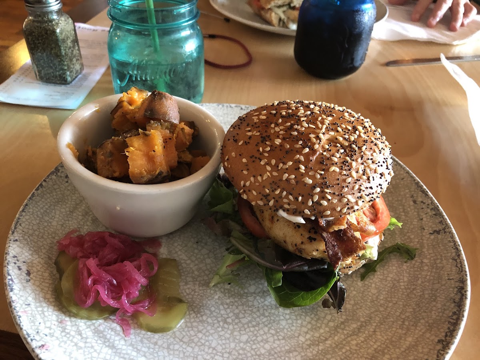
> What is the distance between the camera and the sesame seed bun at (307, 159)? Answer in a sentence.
From the viewpoint of this photo, the sesame seed bun at (307, 159) is 31.1 cm away.
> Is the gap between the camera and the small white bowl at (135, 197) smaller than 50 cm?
yes
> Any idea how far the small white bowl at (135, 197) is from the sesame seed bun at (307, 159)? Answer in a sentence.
The direct distance between the small white bowl at (135, 197) and the sesame seed bun at (307, 159) works out to 10.6 cm.
